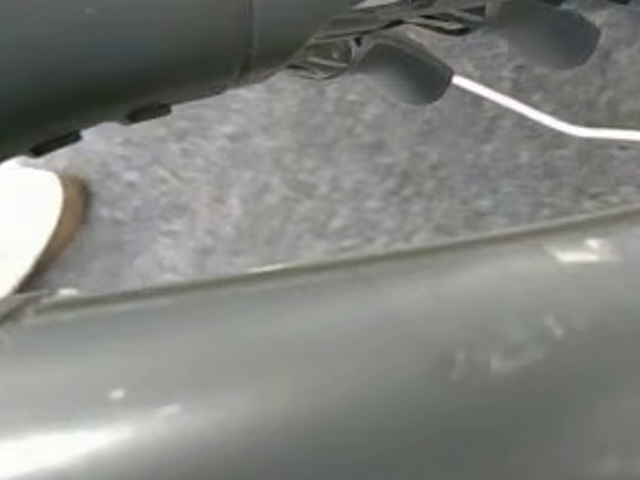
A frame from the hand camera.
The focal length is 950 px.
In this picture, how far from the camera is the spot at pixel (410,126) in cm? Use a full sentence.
Along the camera's viewing axis, the spot at pixel (410,126) is 78.3 centimeters out.
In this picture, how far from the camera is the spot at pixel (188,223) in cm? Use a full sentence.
Along the camera's viewing axis, the spot at pixel (188,223) is 93.5 centimeters out.
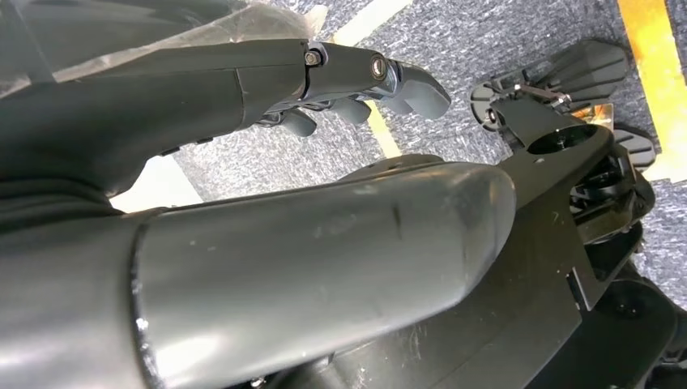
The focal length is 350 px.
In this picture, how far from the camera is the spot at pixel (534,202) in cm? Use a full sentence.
Along the camera's viewing axis, the spot at pixel (534,202) is 18.0 centimeters out.
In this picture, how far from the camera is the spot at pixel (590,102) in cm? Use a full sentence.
Along the camera's viewing axis, the spot at pixel (590,102) is 45.2 centimeters out.
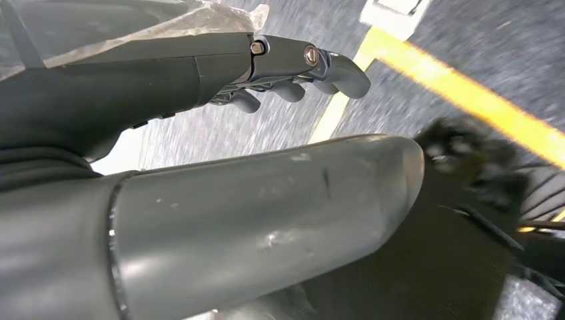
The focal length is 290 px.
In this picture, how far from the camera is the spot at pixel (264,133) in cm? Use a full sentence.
Along the camera's viewing axis, the spot at pixel (264,133) is 64.7 centimeters out.
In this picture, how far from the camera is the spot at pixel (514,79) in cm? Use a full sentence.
Along the camera's viewing axis, the spot at pixel (514,79) is 40.6 centimeters out.
